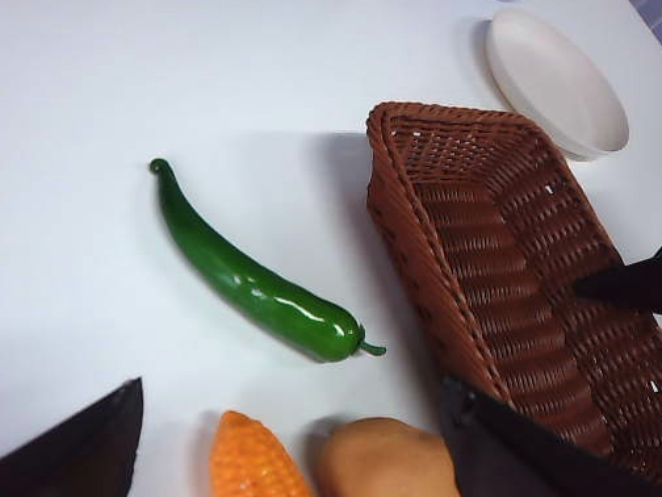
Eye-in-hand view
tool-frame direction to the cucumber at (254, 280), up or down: down
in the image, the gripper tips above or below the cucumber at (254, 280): below
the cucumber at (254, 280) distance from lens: 32 centimetres
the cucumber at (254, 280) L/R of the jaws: left
